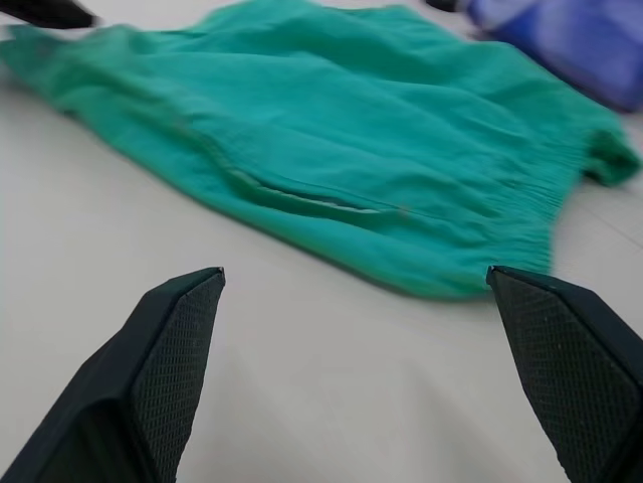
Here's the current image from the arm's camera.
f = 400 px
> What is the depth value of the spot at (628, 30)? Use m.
The camera is 0.392 m from the spot at (628, 30).
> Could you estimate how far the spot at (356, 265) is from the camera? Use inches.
8.0 in or so.
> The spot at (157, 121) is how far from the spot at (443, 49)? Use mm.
Best guess: 249 mm.
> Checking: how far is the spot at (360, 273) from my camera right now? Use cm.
That's 21.4 cm.
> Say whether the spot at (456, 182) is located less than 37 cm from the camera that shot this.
yes
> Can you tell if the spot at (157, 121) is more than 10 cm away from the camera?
yes
